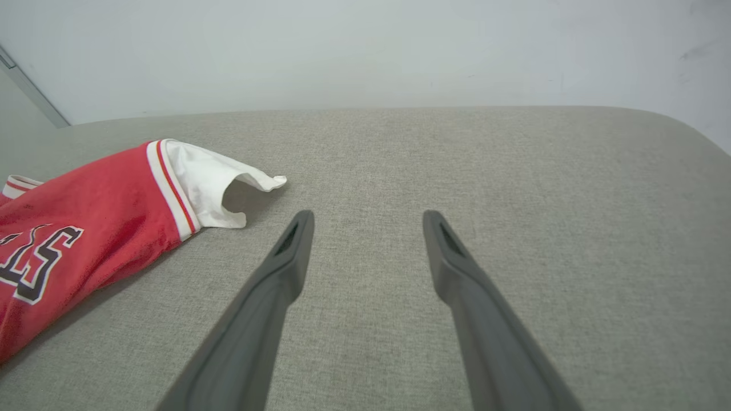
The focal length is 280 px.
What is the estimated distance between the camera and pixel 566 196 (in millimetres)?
244

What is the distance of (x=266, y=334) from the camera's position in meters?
0.067

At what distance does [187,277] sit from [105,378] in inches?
3.13

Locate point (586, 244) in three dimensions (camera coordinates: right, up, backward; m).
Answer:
(0.170, -0.033, -0.209)

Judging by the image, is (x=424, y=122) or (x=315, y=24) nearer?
(x=424, y=122)

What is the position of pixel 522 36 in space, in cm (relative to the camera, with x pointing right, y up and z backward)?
(26.4, 27.5, -45.6)

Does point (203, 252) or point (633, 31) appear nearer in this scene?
point (203, 252)

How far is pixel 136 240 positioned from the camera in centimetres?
22.8

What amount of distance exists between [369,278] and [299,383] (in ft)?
0.257

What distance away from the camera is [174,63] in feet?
1.859

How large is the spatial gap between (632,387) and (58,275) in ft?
1.265

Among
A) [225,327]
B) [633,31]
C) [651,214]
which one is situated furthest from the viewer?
[633,31]

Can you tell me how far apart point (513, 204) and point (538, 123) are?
16.5 centimetres

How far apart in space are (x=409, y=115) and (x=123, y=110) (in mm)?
724

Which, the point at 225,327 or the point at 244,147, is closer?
the point at 225,327

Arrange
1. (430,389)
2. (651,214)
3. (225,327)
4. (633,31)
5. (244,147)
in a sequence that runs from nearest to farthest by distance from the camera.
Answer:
1. (225,327)
2. (430,389)
3. (651,214)
4. (244,147)
5. (633,31)

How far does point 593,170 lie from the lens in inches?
10.50

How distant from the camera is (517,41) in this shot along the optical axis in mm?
461

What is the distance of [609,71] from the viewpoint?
47.2 cm

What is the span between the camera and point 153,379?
174mm

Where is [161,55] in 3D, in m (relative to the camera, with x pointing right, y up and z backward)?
(-0.415, 0.300, -0.559)

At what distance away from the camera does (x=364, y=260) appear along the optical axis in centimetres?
21.4

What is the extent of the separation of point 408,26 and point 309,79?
208 mm
